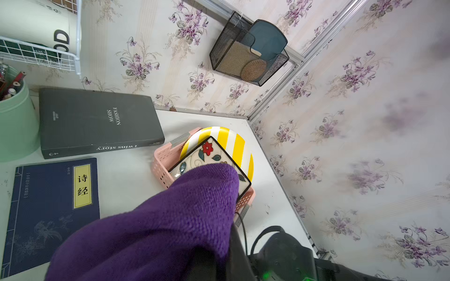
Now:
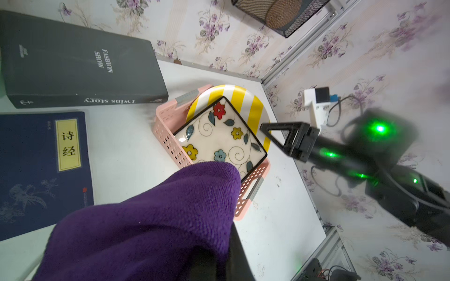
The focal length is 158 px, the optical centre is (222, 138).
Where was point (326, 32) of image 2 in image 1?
[294, 78]
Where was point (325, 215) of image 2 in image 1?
[318, 241]
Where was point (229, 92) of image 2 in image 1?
[215, 133]
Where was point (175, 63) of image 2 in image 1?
[171, 110]
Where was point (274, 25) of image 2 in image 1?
[248, 79]
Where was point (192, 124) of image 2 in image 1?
[184, 161]
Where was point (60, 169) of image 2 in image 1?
[74, 207]
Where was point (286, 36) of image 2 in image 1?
[260, 85]
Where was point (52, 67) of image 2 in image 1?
[75, 125]
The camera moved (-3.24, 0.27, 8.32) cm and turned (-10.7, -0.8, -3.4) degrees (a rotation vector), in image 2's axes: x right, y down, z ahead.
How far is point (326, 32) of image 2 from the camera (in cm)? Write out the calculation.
Same point in image 1: (294, 78)
Lens distortion: small, but non-square pixels can throw off triangulation
Estimated depth: about 66.6 cm
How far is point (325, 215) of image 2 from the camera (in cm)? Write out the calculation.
Same point in image 1: (318, 241)
Lens distortion: small, but non-square pixels can throw off triangulation
Estimated depth: about 72.0 cm
